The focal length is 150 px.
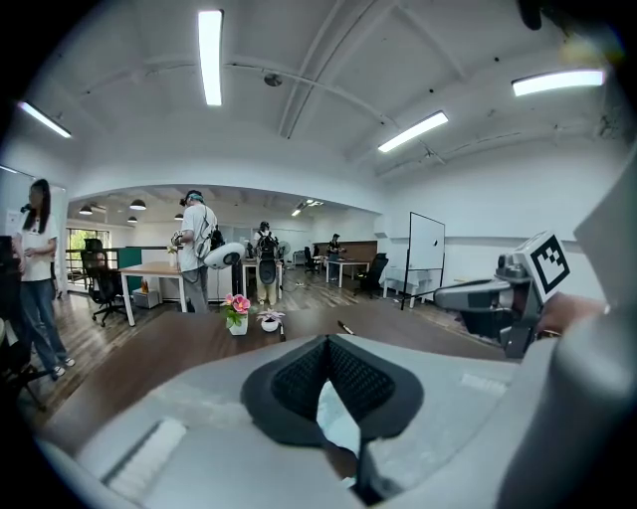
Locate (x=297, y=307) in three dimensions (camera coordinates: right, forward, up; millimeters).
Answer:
(-452, 2488, -825)

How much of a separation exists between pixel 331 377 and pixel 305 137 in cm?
364.5

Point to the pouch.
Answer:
(338, 423)

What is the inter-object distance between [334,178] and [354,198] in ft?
2.045

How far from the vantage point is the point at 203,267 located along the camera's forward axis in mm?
1388

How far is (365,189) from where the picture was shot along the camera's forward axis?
3.301 m

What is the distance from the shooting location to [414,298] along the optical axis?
2.513 metres

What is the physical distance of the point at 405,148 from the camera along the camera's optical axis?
90.34 inches

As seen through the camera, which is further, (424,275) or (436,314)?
(424,275)

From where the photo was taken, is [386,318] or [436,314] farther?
[436,314]

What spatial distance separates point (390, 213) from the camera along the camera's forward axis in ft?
11.273

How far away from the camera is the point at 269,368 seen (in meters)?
0.060

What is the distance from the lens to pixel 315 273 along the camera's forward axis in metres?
5.335

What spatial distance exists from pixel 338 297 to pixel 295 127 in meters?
3.506

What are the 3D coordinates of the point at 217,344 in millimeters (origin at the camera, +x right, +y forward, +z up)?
(-338, 384, -271)

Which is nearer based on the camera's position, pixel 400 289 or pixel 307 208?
pixel 400 289

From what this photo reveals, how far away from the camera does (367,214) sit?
14.124 feet

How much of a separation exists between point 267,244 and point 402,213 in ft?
9.671
